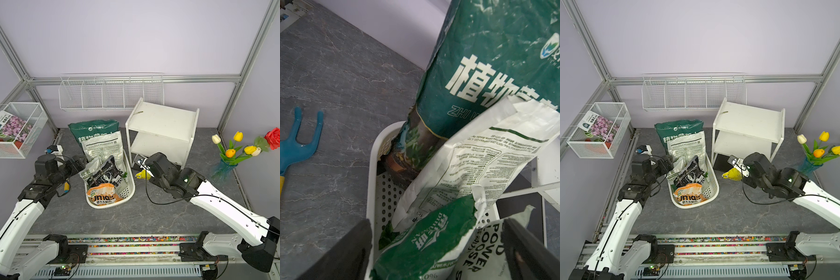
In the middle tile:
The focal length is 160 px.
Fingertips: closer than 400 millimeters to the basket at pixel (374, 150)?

yes

